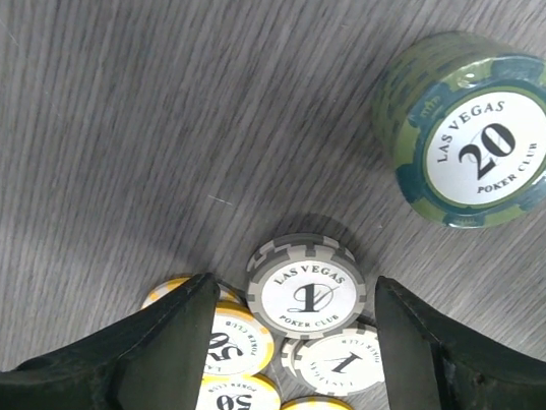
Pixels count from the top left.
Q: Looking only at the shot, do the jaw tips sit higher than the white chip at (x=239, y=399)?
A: yep
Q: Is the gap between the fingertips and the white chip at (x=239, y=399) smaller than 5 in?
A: yep
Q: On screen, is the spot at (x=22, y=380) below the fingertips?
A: yep
